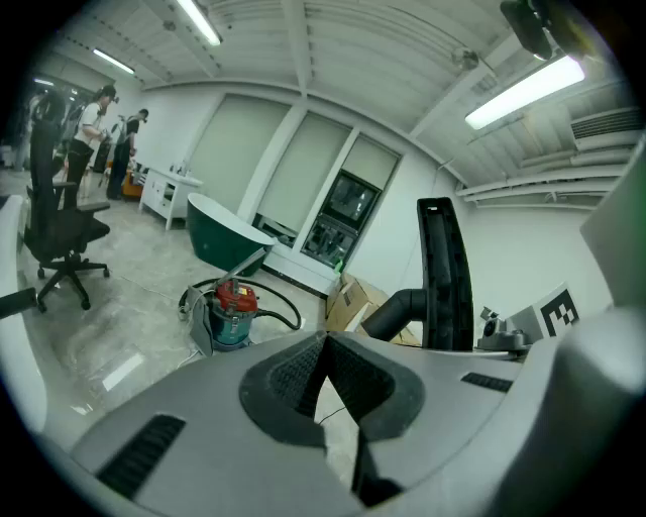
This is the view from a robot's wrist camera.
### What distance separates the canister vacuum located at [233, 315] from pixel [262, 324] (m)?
around 0.54 m

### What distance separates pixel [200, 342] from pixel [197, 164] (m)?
around 2.78 m

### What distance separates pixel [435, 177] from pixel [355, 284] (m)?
around 2.09 m

